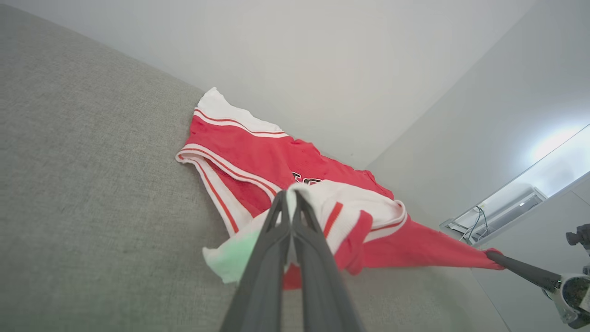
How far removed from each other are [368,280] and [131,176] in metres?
0.26

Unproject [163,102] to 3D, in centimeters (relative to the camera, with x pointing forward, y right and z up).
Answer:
(27.4, -15.8, 6.9)

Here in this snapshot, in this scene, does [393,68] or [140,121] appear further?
[393,68]

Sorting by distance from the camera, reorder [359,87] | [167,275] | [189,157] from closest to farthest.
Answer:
1. [167,275]
2. [189,157]
3. [359,87]

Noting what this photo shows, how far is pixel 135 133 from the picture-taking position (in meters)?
0.22

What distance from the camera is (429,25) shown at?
58.7cm

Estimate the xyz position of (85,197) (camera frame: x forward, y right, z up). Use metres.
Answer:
(0.158, -0.149, -0.027)

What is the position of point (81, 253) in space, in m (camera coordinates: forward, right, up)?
(0.137, -0.134, -0.059)

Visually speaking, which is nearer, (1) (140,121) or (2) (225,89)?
(1) (140,121)

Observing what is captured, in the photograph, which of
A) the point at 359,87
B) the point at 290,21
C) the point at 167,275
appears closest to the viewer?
the point at 167,275

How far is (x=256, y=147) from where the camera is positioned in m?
0.28

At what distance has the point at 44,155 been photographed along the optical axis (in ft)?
0.53

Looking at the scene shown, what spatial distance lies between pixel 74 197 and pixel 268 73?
49.7cm

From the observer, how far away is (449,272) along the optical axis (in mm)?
375

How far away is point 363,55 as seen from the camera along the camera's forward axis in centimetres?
60.4

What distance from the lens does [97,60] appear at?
10.58 inches

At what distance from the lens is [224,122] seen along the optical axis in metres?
0.30

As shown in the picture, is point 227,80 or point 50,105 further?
point 227,80

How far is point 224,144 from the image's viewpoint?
0.26 m

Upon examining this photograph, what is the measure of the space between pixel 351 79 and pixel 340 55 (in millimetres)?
84

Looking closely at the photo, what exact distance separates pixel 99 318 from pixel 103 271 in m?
0.03

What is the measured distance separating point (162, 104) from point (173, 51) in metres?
0.30

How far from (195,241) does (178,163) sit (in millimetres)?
81
